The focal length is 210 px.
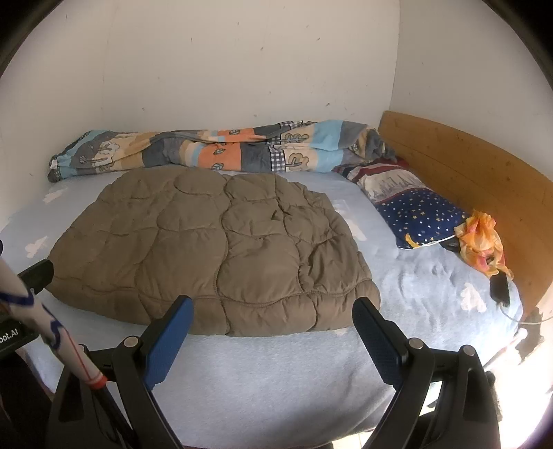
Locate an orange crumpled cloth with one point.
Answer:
[480, 238]

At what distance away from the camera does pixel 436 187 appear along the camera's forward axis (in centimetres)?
72.9

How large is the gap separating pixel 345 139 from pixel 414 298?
697mm

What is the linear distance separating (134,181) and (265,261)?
306mm

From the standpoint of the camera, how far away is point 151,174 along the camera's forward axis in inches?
13.74

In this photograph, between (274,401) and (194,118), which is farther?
(194,118)

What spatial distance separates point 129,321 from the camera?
0.213m

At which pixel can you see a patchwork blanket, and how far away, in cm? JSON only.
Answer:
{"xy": [214, 152], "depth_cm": 75.9}

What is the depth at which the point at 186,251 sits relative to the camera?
0.234 m

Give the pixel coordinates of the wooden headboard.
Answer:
(467, 166)

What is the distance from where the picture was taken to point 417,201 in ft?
1.899

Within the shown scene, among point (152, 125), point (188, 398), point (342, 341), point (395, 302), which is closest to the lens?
point (188, 398)

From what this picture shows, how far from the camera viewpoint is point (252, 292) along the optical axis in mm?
222

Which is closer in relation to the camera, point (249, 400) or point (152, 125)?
point (249, 400)

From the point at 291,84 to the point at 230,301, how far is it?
1.268 metres

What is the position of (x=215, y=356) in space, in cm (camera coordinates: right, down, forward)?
(-7.1, 14.7, 23.0)

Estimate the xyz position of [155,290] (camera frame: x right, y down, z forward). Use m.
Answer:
(-0.128, 0.056, 0.203)

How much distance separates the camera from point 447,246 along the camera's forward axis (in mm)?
481

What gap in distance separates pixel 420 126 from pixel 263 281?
1163 mm

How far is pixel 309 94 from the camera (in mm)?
1055

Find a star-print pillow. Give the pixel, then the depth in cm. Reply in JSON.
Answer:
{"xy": [422, 214], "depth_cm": 52.9}
